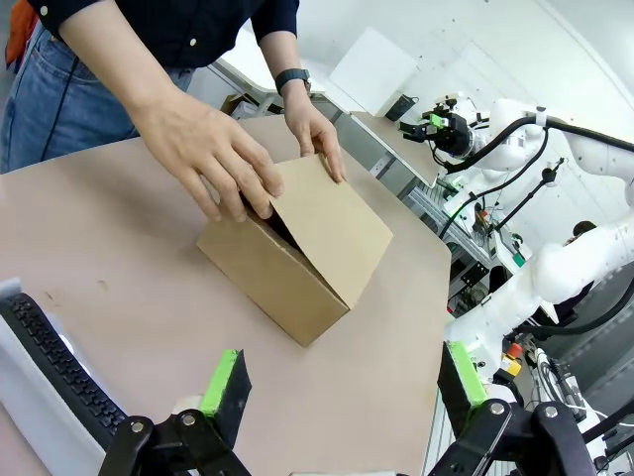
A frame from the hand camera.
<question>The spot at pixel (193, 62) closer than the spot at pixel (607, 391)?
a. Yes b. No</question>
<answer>a</answer>
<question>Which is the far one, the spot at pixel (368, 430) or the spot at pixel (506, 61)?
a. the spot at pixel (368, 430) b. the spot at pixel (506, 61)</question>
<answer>b</answer>
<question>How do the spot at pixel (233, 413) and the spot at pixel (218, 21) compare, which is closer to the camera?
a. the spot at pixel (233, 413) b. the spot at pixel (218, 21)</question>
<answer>a</answer>
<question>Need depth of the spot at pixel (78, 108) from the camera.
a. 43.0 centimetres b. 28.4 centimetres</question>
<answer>a</answer>
